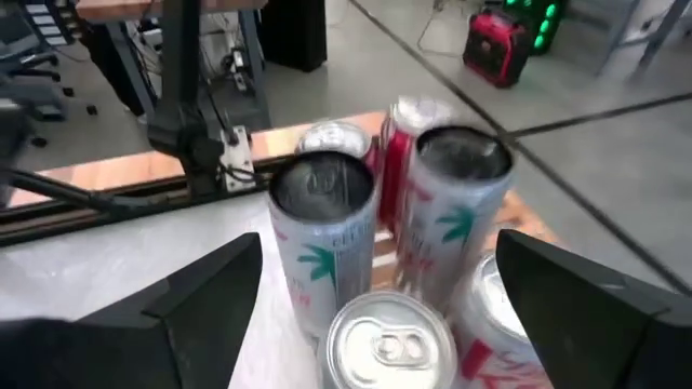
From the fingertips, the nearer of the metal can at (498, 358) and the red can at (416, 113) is the metal can.
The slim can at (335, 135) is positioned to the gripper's left.
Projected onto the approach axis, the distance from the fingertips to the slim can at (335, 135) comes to 16.8 cm.
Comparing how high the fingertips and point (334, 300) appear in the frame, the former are higher.
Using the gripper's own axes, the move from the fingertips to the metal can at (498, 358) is 5.8 cm right, 6.8 cm down and 2.5 cm forward.
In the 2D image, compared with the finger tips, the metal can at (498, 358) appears lower.
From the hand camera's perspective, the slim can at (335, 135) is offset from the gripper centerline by 0.4 cm up.
